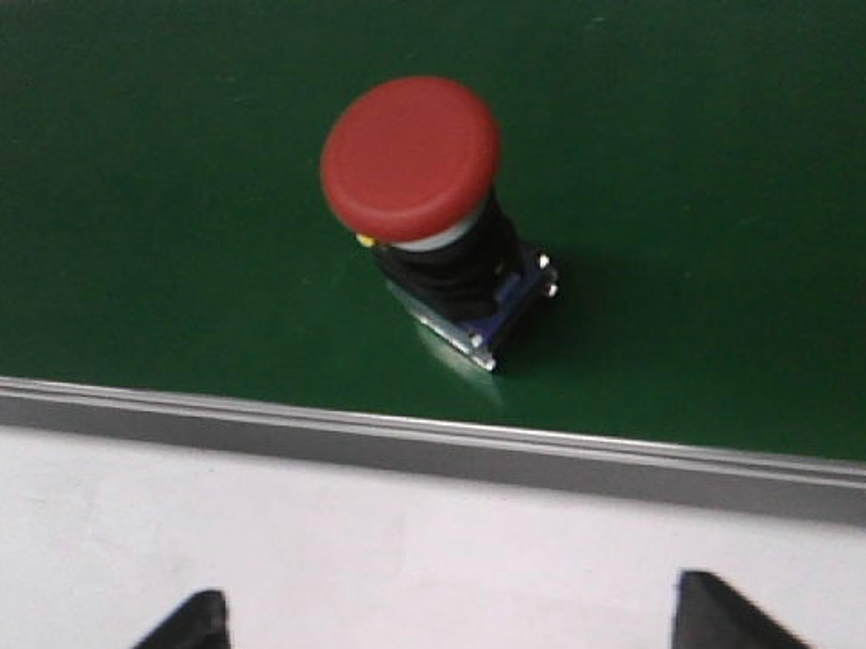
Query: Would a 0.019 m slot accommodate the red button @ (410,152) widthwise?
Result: no
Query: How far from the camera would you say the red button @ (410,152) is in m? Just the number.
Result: 0.172
